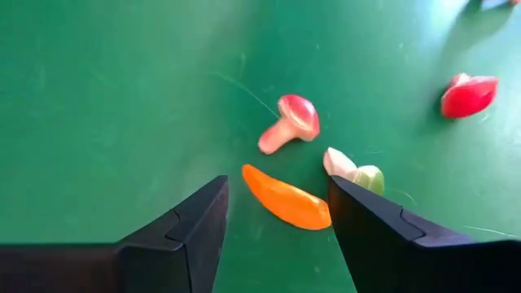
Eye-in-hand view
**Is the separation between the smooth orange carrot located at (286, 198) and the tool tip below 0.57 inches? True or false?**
False

